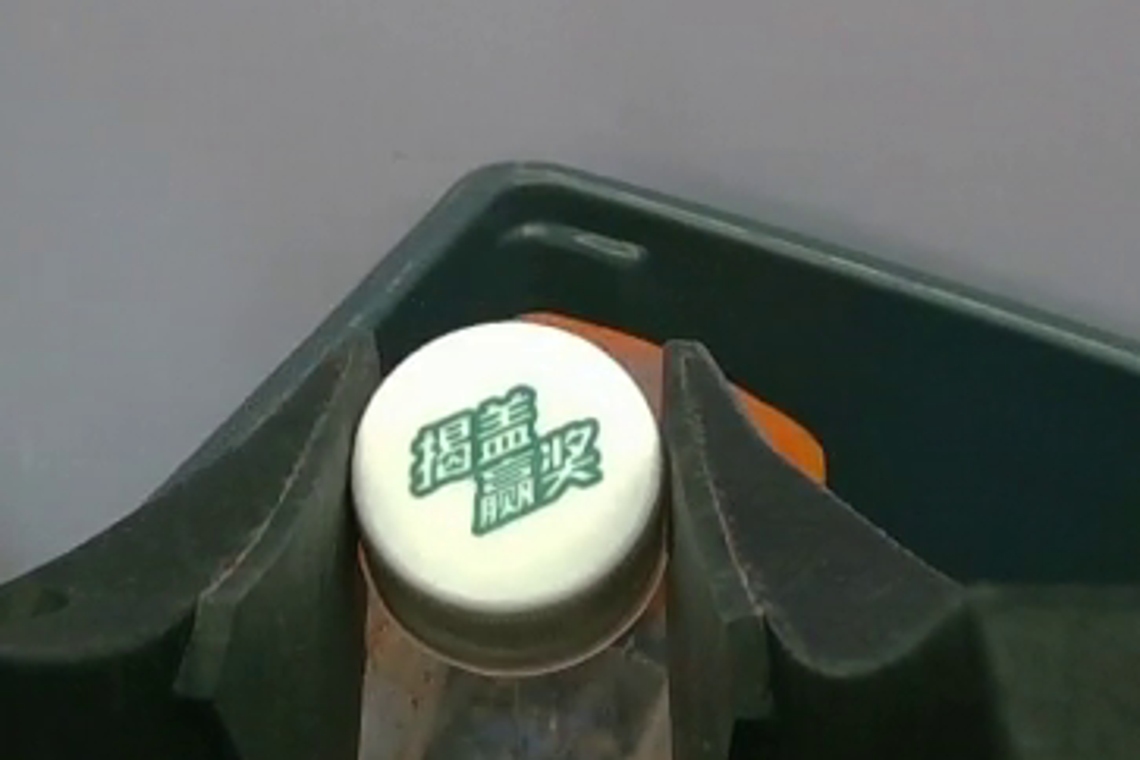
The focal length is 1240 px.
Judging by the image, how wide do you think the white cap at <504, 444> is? 2.4cm
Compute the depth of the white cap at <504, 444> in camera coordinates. 11.1cm
